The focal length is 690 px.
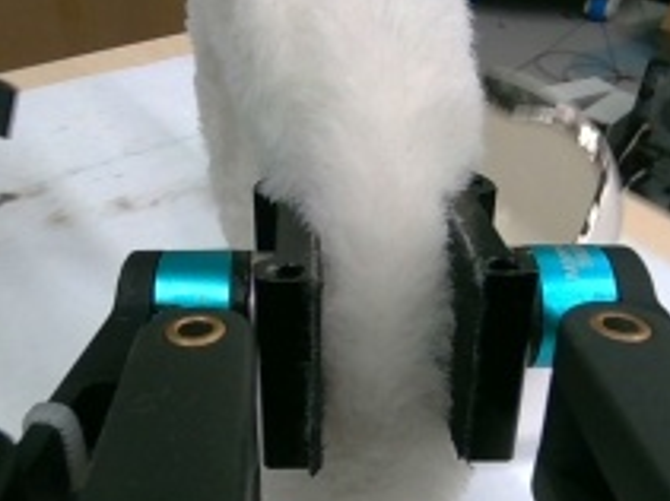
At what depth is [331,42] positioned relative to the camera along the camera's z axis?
0.10 meters

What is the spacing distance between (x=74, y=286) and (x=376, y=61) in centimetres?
28.3

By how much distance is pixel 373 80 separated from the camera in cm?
10.4

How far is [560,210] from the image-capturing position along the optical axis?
0.27 metres

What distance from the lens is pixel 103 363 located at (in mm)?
79

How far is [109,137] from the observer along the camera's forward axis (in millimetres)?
471

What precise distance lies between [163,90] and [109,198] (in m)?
0.15

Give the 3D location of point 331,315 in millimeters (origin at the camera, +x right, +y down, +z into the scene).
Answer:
(0, 9, 99)

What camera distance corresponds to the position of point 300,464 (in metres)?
0.10

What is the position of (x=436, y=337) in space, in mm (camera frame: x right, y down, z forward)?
(15, 13, 101)

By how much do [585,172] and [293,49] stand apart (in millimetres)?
186

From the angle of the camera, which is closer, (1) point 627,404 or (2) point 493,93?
(1) point 627,404

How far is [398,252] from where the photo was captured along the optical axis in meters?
0.10

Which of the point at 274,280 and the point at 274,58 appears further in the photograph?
the point at 274,58

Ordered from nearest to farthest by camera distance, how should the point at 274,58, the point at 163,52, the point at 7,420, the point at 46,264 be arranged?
the point at 274,58, the point at 7,420, the point at 46,264, the point at 163,52

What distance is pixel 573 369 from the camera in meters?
0.07

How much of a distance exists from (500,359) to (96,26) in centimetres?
120.0

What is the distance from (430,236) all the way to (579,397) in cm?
3.6

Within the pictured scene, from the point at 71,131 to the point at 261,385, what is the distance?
0.43 m

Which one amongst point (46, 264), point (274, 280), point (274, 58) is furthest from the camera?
point (46, 264)

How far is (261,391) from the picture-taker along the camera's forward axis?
0.09 m

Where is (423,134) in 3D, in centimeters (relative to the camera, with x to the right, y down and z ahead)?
(1.3, -1.7, 10.5)
